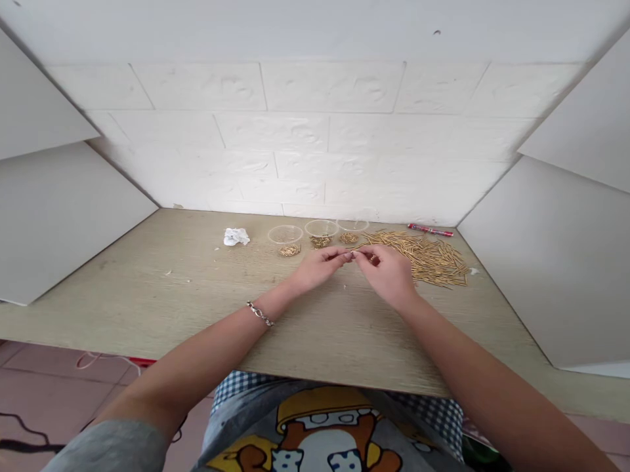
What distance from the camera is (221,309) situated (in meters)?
0.330

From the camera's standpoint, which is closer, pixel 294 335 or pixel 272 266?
pixel 294 335

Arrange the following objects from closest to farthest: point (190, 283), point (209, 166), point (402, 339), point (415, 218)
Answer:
1. point (402, 339)
2. point (190, 283)
3. point (209, 166)
4. point (415, 218)

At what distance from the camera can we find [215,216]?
1.817 ft

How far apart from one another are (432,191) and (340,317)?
1.239 ft

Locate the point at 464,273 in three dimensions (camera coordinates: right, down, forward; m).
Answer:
(0.280, 0.093, 0.394)

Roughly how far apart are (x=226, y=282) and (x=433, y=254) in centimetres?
41.3

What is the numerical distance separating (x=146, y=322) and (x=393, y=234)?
1.668 ft

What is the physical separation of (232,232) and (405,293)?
36.7 cm

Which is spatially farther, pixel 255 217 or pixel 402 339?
pixel 255 217

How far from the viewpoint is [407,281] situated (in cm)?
27.2

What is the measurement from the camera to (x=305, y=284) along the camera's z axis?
0.288m

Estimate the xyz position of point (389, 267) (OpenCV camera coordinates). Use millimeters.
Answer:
(98, 56, 275)

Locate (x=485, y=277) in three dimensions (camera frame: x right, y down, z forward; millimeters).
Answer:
(316, 102, 388)

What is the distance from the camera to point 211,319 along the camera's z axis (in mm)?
316

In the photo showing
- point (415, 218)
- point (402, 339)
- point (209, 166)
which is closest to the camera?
point (402, 339)

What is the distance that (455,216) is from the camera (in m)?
0.502

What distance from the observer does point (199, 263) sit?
41.2cm

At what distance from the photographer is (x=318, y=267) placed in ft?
0.989

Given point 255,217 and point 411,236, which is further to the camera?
point 255,217

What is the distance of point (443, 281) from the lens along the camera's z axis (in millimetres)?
376

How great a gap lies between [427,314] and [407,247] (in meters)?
0.225

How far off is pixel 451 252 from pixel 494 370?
288mm
